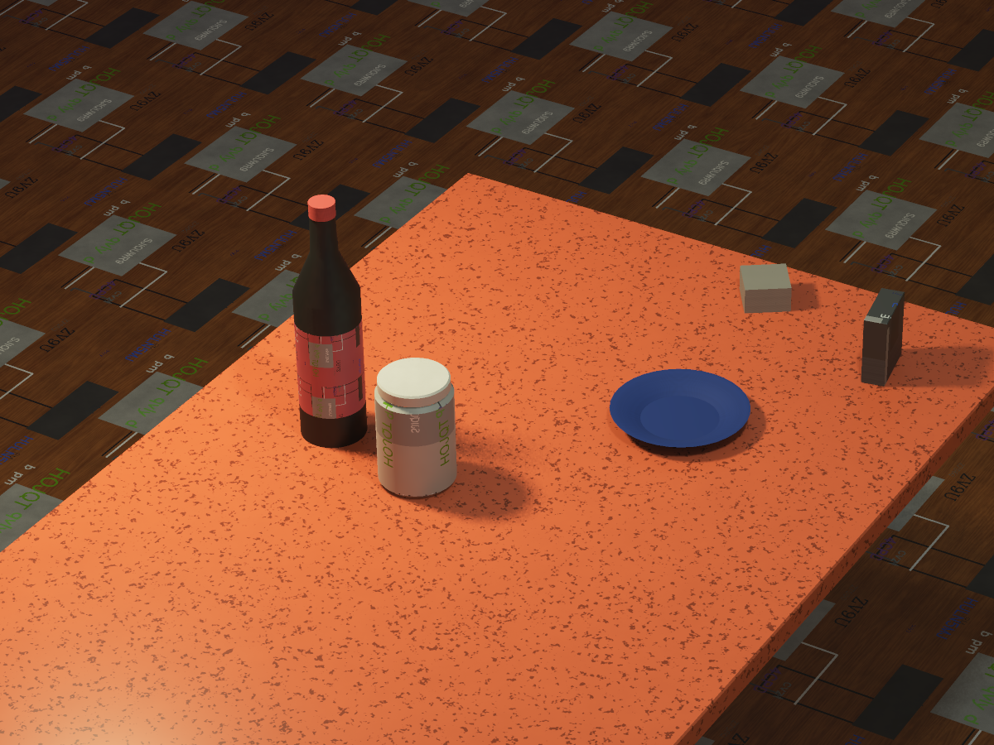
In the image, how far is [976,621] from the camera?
483.9 centimetres

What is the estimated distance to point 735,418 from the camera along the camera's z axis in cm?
390.4

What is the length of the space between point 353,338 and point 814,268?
1937 mm

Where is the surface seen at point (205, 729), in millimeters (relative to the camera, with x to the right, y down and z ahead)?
(-295, 361, 3478)

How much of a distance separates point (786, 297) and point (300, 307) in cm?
63.8

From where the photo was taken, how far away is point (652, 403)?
3.950 metres

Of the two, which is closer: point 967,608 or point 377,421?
point 377,421

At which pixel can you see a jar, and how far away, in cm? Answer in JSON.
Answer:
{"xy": [415, 427], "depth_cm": 375.1}

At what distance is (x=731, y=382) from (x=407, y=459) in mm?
420

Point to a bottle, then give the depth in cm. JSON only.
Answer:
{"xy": [329, 338], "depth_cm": 381.3}

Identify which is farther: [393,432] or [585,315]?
[585,315]

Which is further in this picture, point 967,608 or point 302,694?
point 967,608

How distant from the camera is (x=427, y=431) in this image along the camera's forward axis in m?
3.756

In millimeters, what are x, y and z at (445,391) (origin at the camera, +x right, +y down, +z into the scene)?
(-56, 20, 3752)

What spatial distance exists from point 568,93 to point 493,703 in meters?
2.783

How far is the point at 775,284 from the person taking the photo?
4106 mm

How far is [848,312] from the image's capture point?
13.492 feet

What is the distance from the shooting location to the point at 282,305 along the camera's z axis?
5.576m

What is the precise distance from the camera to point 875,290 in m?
5.576
